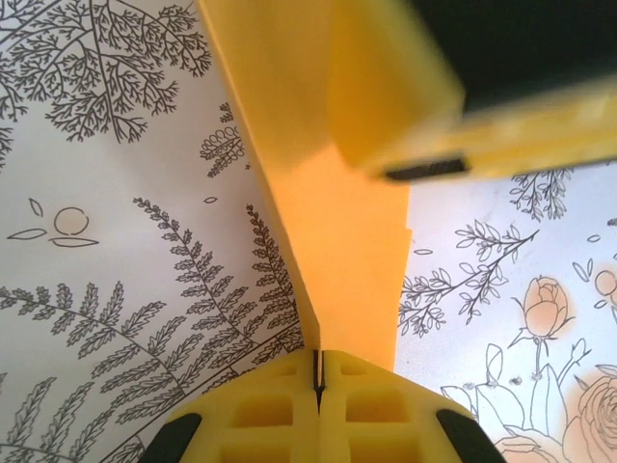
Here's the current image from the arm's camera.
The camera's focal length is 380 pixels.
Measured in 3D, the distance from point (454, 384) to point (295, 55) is one hundred six millimetres.
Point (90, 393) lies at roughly eighty-five millimetres from the camera.
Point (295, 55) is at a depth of one hundred eleven millimetres.
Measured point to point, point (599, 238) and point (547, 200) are twenty-three millimetres apart.
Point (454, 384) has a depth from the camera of one hundred five millimetres.
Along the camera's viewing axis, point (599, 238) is one hundred twenty-six millimetres out.
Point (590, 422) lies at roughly one hundred twelve millimetres from the camera.
